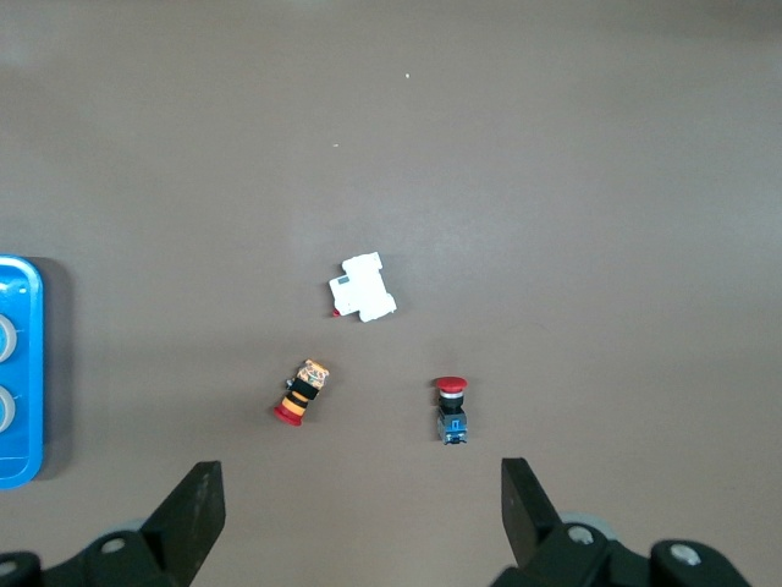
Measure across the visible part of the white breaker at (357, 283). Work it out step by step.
Physical size ≈ 7.6 cm
Opposite edges: (349, 259), (369, 319)
Size in the image = √((369 - 349)² + (319 - 259)²) = 63 px
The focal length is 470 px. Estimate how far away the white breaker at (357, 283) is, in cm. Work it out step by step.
Depth = focal length · physical size / size in the image = 470 · 7.6 / 63 = 56.7 cm
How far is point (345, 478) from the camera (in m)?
0.603
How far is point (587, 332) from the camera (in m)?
0.633
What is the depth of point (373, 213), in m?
0.597
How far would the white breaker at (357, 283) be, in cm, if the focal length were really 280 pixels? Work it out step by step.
Depth = focal length · physical size / size in the image = 280 · 7.6 / 63 = 33.8 cm
